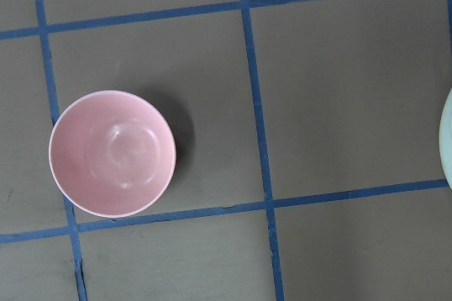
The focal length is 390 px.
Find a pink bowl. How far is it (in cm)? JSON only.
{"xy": [111, 144], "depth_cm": 45.9}
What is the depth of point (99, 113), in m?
0.435
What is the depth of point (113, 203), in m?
0.435
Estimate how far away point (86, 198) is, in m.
0.428
